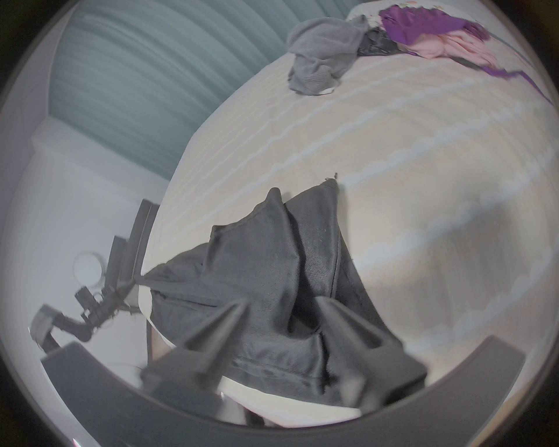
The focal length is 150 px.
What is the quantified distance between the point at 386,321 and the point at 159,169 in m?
2.912

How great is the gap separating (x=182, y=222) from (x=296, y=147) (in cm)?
40.2

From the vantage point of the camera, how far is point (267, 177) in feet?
0.724

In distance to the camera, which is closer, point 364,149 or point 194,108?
point 364,149

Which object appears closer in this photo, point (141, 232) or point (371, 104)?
point (371, 104)

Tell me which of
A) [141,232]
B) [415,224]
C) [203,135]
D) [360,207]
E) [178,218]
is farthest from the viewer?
[141,232]

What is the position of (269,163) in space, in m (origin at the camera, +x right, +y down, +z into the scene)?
(-0.015, -0.096, 0.230)

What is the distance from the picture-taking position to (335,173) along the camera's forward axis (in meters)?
0.151

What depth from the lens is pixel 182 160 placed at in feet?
3.089

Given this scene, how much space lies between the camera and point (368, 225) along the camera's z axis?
11.8 cm

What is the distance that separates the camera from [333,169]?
0.513ft

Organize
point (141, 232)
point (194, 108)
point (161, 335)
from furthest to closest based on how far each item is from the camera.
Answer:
point (141, 232), point (194, 108), point (161, 335)

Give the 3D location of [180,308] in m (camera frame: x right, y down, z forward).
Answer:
(-0.201, 0.172, 0.247)

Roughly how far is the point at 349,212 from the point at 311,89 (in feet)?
0.804

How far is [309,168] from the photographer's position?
17.7 cm

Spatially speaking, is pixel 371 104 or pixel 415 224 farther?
pixel 371 104

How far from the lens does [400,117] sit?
12.1cm

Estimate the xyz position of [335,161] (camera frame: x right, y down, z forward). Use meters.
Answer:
(0.064, -0.070, 0.158)

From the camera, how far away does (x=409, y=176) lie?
105 millimetres

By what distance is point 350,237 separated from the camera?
12.4 cm

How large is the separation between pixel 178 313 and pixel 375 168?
407 mm

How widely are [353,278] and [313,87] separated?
301 mm

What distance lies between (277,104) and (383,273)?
1.304 ft
